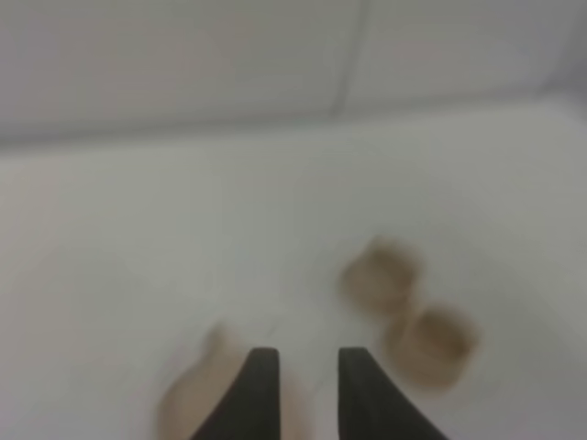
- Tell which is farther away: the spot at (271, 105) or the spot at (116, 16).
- the spot at (271, 105)
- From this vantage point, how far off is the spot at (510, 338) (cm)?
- 51.4 cm
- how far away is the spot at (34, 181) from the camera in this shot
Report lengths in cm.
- 52.7 cm
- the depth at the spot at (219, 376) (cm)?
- 42.0 cm
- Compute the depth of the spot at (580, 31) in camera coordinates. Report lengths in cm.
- 78.3 cm
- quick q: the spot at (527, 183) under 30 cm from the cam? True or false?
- false
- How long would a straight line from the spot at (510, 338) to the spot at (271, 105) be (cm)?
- 35.6 cm
